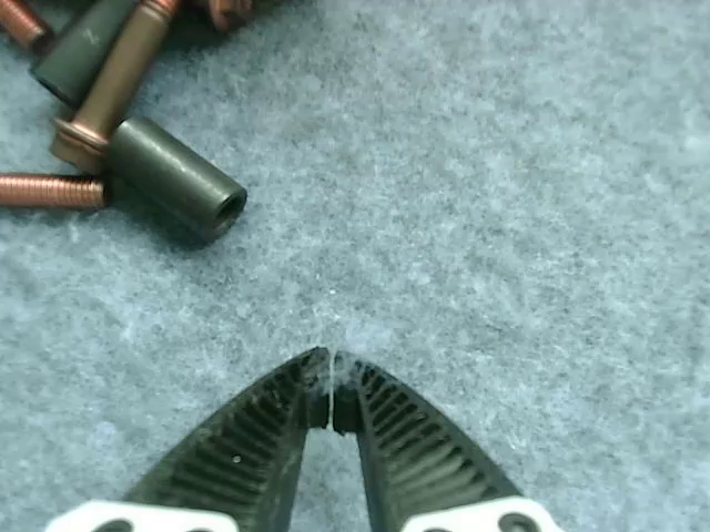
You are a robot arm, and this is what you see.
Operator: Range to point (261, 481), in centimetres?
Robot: 8.4
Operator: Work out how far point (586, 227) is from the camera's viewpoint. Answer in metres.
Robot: 0.145
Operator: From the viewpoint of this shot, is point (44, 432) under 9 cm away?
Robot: No.
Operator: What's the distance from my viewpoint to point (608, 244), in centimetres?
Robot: 14.5
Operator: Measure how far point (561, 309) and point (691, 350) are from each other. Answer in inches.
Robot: 1.5
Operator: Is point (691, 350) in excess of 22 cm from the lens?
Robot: No.
